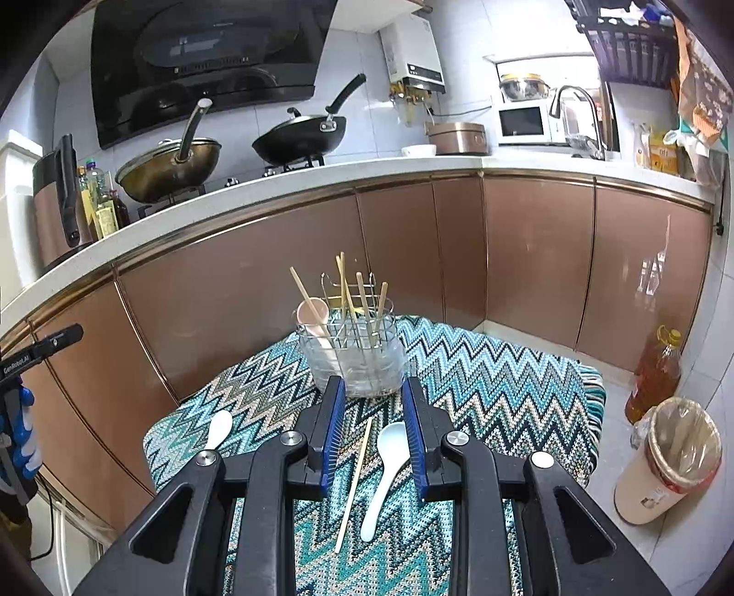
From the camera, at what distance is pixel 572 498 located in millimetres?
47

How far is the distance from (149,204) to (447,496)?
2.960ft

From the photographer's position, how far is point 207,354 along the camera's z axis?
20.73 inches

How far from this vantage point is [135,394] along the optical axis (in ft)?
1.402

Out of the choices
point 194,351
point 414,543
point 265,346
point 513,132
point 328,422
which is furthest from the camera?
point 513,132

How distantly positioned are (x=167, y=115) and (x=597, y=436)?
1388mm

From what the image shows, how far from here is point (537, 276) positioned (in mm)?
954

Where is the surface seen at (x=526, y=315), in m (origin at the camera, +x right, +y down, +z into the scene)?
(0.646, 0.014, 1.065)

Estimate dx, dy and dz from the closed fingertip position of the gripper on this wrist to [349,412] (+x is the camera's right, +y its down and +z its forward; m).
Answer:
(-0.034, 0.108, 0.261)

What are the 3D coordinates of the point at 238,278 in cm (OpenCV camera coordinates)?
(-27.4, -7.0, 53.1)

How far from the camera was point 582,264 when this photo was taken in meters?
0.780

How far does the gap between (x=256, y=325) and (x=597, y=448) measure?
65.1 cm

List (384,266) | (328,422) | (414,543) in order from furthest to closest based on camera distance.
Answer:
(384,266) → (414,543) → (328,422)

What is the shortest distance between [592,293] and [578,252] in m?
0.153

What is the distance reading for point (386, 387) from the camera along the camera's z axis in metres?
0.398

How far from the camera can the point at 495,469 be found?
6.3 cm

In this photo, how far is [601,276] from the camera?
0.732 meters

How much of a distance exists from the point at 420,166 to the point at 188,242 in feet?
2.120

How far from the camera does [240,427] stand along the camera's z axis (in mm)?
379

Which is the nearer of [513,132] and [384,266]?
[384,266]

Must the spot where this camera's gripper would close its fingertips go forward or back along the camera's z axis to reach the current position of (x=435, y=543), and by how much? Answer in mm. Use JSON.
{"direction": "forward", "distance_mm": 71}

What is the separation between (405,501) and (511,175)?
41.18 inches

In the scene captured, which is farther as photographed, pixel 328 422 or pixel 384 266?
pixel 384 266

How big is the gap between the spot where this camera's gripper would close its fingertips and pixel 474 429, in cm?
25.8

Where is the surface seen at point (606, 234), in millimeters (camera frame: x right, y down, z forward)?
(763, -255, 665)

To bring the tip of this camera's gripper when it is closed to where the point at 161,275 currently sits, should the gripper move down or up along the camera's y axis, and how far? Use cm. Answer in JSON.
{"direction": "up", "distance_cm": 10.7}

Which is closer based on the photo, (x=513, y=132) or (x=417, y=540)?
(x=417, y=540)
